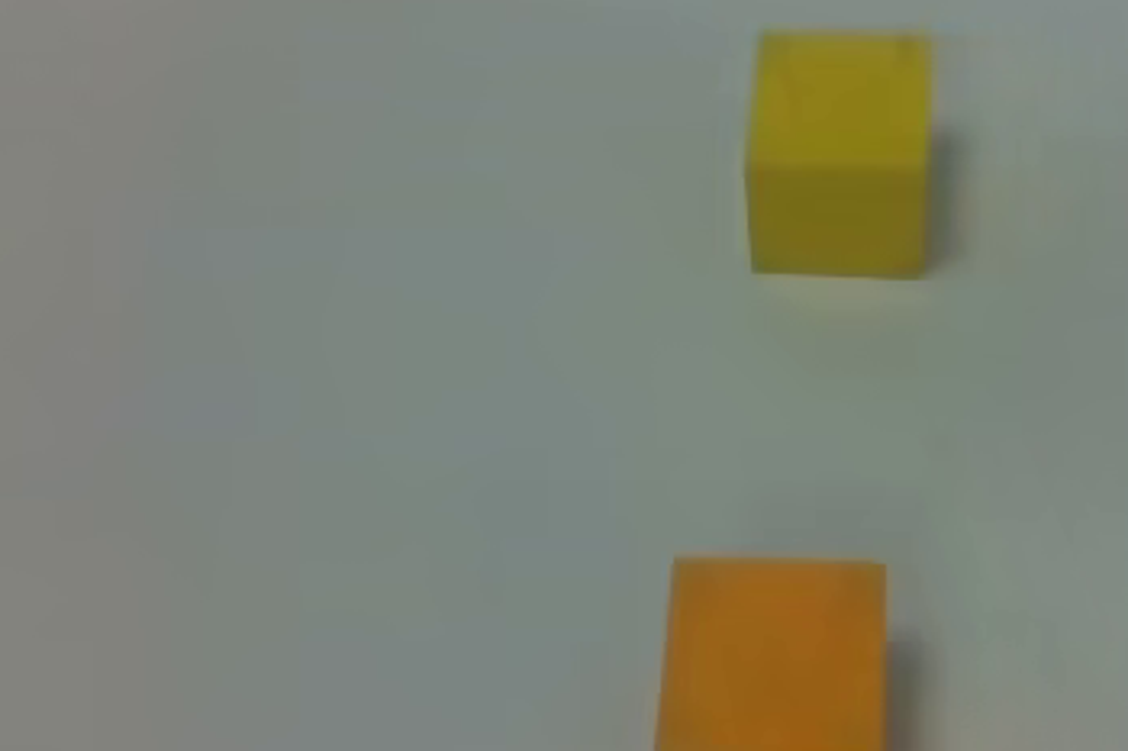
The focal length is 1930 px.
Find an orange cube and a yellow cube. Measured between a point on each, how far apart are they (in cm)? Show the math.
Orange cube: pixel (778, 694), depth ≈ 35.0 cm
Yellow cube: pixel (846, 149), depth ≈ 42.3 cm
Difference across the image ≈ 10.9 cm
Depth difference = 42.3 - 35.0 = 7.3 cm
Straight-line distance = √(difference across the image² + depth difference²) = √(10.9² + 7.3²) = 13.1 cm
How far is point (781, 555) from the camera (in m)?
0.408
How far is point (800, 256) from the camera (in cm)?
44.6
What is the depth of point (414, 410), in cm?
43.6
